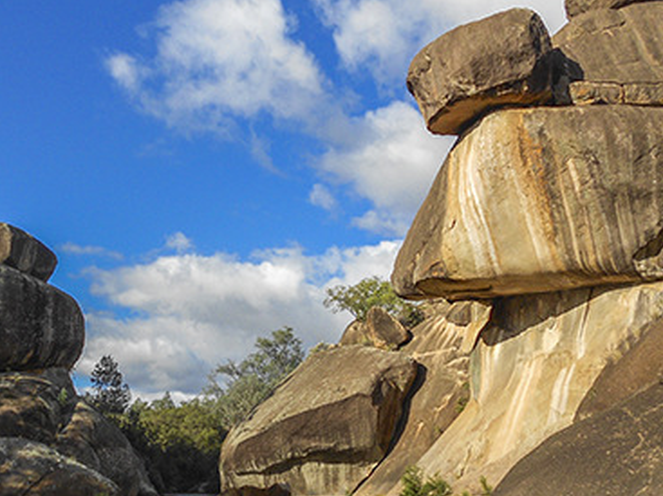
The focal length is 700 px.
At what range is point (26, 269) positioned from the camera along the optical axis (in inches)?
1537

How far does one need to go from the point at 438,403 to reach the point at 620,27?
17.5 meters

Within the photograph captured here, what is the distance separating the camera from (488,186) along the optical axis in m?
24.1

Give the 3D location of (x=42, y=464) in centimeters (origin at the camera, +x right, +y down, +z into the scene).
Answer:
(-789, 591, 1819)

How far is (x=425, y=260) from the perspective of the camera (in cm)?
2613

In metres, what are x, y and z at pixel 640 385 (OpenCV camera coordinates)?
(7.07, 3.19, 16.45)

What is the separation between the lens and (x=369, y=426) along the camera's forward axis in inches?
1307

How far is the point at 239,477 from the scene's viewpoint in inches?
1456

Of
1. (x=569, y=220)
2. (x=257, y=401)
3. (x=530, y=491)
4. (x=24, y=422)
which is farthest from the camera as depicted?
(x=257, y=401)

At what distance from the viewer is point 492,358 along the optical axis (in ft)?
94.0

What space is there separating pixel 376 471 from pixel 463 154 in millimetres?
16236

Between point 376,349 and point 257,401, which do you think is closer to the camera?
point 376,349

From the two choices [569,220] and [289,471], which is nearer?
[569,220]

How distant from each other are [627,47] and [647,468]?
19.1 metres

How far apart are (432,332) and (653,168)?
18.2 m

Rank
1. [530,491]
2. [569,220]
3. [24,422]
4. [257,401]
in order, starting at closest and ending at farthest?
[530,491] → [569,220] → [24,422] → [257,401]

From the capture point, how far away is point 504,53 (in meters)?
23.4

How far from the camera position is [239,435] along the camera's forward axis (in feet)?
124

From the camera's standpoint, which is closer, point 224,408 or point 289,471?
point 289,471

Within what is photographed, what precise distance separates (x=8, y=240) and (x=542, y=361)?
95.7ft

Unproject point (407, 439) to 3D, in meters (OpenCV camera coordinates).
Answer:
(3.59, 9.15, 33.10)

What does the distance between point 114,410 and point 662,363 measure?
5531 cm

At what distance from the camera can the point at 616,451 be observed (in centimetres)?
1310
